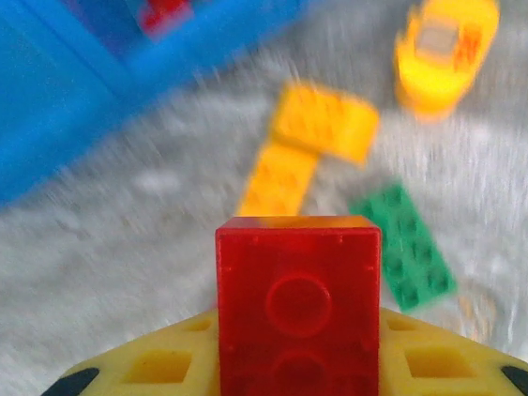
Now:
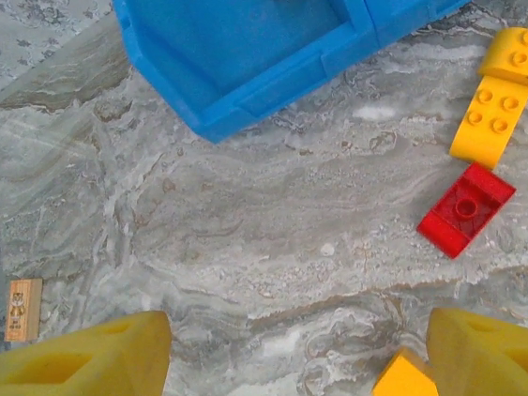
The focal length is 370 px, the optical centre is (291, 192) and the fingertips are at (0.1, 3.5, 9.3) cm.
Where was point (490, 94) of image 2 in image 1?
[267, 170]
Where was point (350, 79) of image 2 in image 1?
[129, 138]
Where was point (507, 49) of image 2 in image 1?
[288, 109]
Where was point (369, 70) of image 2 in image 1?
[150, 127]
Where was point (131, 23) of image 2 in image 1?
out of view
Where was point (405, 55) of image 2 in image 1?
[190, 108]
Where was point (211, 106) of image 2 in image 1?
out of view
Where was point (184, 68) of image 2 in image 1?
out of view
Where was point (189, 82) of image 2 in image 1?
out of view
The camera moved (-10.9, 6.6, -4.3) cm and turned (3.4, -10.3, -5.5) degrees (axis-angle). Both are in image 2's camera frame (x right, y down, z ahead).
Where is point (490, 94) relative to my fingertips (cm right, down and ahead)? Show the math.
In image 1: (267, 170)
Lens distortion: small
With the camera's turn undone = (267, 170) rotated by (-3.4, 10.3, 5.5) degrees = (335, 193)
Shift in x = 335 − 490 = -155 px
Pixels from centre = 335 − 291 = 44 px
Depth = (focal length × move right − pixels from centre × move ahead) ÷ shift = (370 × (-10.9) − 44 × (-4.3)) ÷ (-155) = (-4033 − (-189.2)) ÷ (-155) = -3843.8 ÷ (-155) = 24.8 cm
Right of the camera ≈ 13.5 cm
Down from the camera ≈ -6.6 cm
Offset = (right, down, depth) − fingertips = (13.5, -6.6, 24.8) − (0.1, 3.5, 9.3) = (13.4, -10.1, 15.5) cm
If I closed now, would that point be between the fingertips? no
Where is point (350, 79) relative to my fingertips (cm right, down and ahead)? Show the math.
In image 1: (129, 138)
Lens distortion: small
With the camera's turn undone = (129, 138) rotated by (-3.4, 10.3, 5.5) degrees = (208, 152)
Shift in x = 208 − 350 = -142 px
Pixels from centre = 208 − 291 = -83 px
Depth = (focal length × move right − pixels from centre × move ahead) ÷ shift = (370 × (-10.9) − (-83) × (-4.3)) ÷ (-142) = (-4033 − 356.9) ÷ (-142) = -4389.9 ÷ (-142) = 30.9 cm
Right of the camera = (x − centre x) × depth ÷ focal length = (350 − 291) × 30.9 ÷ 370 = 4.9 cm
Down from the camera = (y − centre y) × depth ÷ focal length = (79 − 192) × 30.9 ÷ 370 = -9.4 cm
Offset = (right, down, depth) − fingertips = (4.9, -9.4, 30.9) − (0.1, 3.5, 9.3) = (4.8, -12.9, 21.6) cm
If I closed now, would that point be between the fingertips? no
